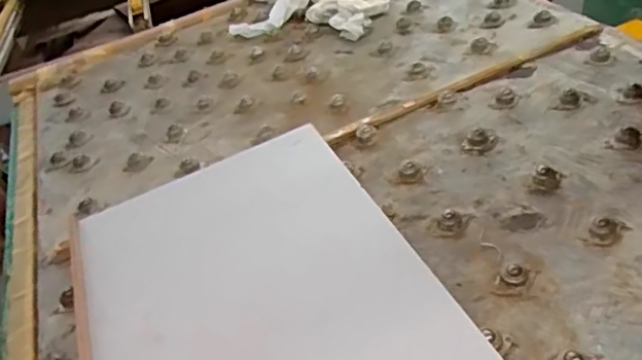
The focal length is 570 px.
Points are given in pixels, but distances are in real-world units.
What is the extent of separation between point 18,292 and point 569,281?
0.62 metres

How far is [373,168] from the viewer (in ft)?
2.35

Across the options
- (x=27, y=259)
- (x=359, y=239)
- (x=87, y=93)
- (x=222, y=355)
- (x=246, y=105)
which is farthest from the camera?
(x=87, y=93)

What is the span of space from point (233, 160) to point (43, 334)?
28.0 centimetres

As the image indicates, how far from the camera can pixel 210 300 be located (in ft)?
1.82

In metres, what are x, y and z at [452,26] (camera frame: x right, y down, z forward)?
(0.216, -0.253, 0.933)

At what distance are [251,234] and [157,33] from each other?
67.6 cm

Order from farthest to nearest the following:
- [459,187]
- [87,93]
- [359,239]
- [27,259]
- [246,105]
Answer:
1. [87,93]
2. [246,105]
3. [27,259]
4. [459,187]
5. [359,239]

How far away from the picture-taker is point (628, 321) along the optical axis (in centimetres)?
48.9

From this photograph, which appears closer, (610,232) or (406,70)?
(610,232)

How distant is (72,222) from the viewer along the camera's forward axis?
72.2 cm

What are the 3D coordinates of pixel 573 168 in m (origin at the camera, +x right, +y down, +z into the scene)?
(0.286, -0.013, 0.638)

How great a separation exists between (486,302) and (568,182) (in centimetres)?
18.5

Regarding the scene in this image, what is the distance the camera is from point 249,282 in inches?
22.38

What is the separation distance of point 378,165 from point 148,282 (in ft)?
1.00

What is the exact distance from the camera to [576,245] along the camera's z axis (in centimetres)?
55.9

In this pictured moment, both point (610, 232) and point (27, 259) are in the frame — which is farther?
point (27, 259)

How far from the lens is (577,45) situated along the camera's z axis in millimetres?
814

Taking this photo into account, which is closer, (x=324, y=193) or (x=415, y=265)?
(x=415, y=265)

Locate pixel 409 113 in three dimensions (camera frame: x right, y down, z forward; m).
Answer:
(0.122, -0.091, 0.782)

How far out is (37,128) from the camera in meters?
0.97

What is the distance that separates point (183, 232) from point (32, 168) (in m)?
0.42

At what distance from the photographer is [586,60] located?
0.79m
